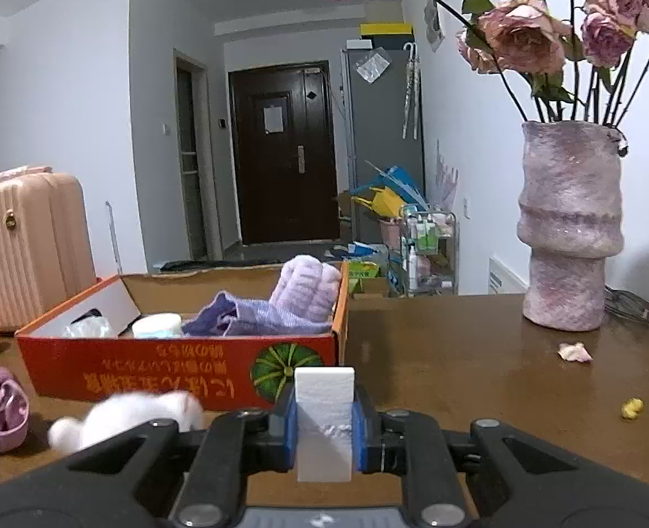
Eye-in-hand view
can see the purple towel: Yes.
the petal seen at [574, 352] depth (from camera): 36cm.
the white foam block camera range: 11cm.
